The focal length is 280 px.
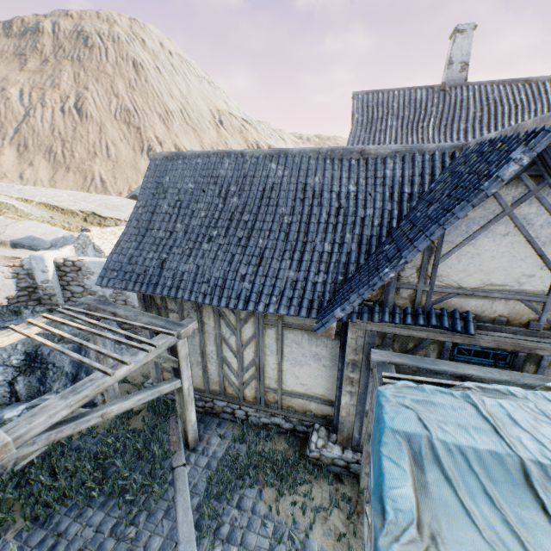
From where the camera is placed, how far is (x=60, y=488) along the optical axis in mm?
5410

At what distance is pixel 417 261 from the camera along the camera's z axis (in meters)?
4.52

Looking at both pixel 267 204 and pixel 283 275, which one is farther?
pixel 267 204

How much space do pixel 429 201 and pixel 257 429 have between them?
6.24 m

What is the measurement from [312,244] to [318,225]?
428 millimetres

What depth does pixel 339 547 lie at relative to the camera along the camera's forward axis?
4578 millimetres

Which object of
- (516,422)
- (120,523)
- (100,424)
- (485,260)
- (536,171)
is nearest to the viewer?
(516,422)

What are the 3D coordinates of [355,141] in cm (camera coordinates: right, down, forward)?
(378, -635, 1306)

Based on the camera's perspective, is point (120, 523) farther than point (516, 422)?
Yes

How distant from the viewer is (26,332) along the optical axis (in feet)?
16.7

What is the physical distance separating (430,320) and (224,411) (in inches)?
209

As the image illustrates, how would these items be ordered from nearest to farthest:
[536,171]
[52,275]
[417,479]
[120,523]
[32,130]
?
[417,479] → [536,171] → [120,523] → [52,275] → [32,130]

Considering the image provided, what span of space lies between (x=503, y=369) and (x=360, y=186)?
4092 millimetres

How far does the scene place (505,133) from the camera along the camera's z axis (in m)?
3.98

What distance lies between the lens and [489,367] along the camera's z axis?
444cm

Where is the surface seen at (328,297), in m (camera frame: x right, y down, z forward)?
(1.00, 0.41, 5.20)

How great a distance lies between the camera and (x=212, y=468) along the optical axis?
5.82 metres

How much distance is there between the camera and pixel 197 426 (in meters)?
6.81

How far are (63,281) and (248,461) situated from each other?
30.7 ft

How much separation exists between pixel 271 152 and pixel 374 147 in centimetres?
239

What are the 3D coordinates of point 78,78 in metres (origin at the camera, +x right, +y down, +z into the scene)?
(-41.59, -41.59, 58.25)

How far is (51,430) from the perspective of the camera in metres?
3.57

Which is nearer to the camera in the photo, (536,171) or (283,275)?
(536,171)
